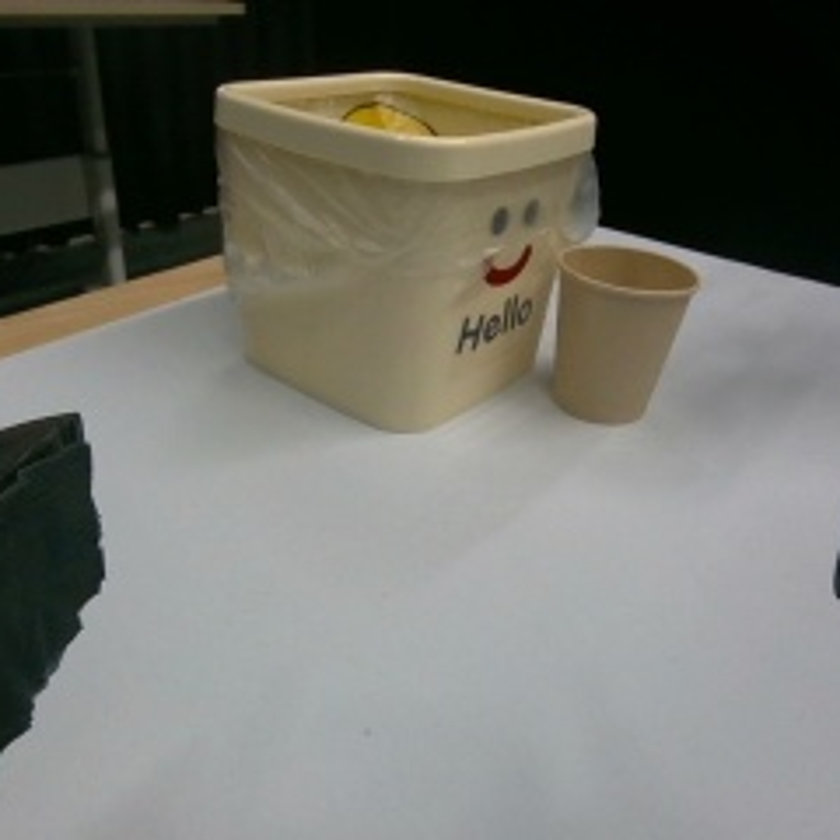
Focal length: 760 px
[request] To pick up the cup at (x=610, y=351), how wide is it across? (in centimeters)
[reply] 5.9
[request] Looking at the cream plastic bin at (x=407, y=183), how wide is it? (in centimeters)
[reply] 17.8
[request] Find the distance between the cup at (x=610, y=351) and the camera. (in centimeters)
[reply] 39.4
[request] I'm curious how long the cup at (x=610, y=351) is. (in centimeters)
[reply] 10.0
